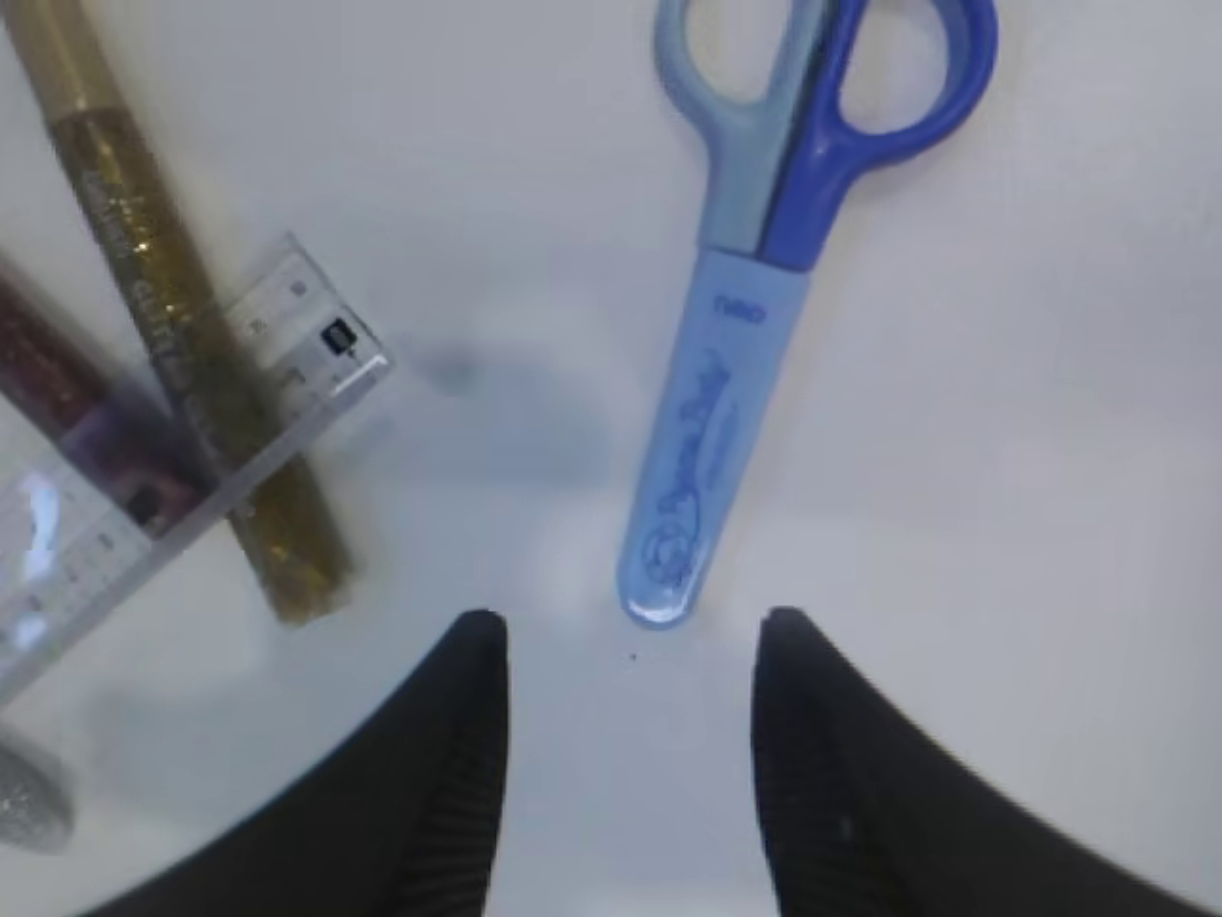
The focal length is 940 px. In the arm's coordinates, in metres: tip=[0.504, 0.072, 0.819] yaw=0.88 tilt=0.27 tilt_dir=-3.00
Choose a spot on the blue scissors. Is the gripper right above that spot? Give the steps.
Blue scissors: at (787, 151)
Spot straight below the gripper: (683, 575)
Gap right in the image: about 0.015 m
Gap up in the image: about 0.072 m
Image right, in the arm's axes = (cos(yaw), sin(yaw)) = (cos(0.88), sin(0.88)) = (0.637, 0.771)
Image up, in the arm's axes = (-sin(yaw), cos(yaw)) = (-0.771, 0.637)
Move = gap right * image right + gap up * image up = 0.015 * (0.637, 0.771) + 0.072 * (-0.771, 0.637) = (-0.046, 0.057) m
Target = tip + move = (0.504, 0.072) + (-0.046, 0.057) = (0.458, 0.129) m
Length of the move = sqrt((-0.046)^2 + 0.057^2) = 0.073 m
Lined up (within 0.02 m)? 0.073 >= 0.02, so no
